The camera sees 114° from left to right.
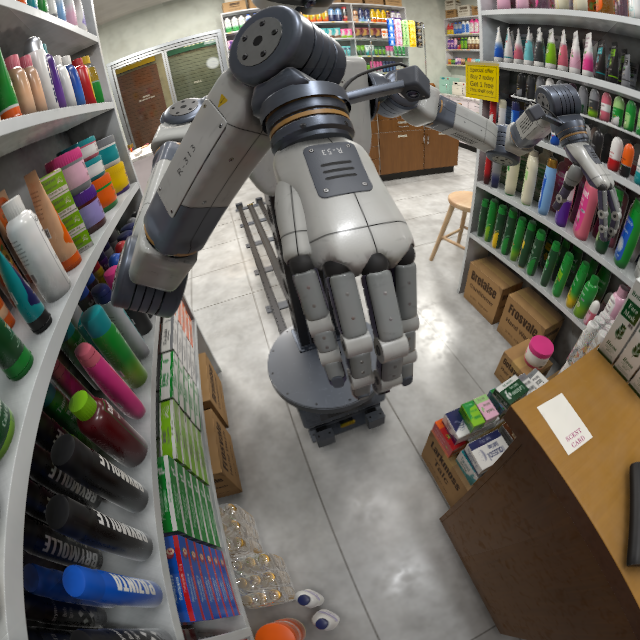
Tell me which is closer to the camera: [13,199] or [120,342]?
[13,199]

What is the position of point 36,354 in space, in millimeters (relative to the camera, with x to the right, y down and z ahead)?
(-352, 43, 287)

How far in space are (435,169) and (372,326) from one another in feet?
12.297

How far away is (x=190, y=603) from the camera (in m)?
0.358

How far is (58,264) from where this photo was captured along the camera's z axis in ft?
1.194

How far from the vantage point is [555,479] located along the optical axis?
31.6cm

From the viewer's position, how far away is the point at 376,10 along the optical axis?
119.79 inches

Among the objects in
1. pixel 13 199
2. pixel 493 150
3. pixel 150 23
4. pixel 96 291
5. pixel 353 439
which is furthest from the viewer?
pixel 150 23

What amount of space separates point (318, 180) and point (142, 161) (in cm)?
274.5

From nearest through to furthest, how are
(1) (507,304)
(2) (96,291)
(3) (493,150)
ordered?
(2) (96,291), (3) (493,150), (1) (507,304)

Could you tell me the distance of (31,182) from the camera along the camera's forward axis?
1.093 ft

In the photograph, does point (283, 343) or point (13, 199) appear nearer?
point (13, 199)

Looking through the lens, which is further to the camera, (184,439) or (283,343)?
(283,343)

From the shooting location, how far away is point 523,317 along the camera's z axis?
1.267 metres

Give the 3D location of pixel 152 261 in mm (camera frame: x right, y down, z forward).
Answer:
(-174, -61, 299)

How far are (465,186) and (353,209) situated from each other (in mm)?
3453

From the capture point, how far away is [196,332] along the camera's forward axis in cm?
122.1

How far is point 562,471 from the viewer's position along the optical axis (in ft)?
1.010

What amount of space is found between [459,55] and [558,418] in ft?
19.411

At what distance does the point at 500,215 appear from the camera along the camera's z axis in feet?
3.998

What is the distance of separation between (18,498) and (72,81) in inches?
31.64

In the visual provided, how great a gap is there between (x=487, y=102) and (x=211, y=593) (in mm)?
1820

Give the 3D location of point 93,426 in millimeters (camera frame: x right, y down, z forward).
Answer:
(-342, 161, 382)
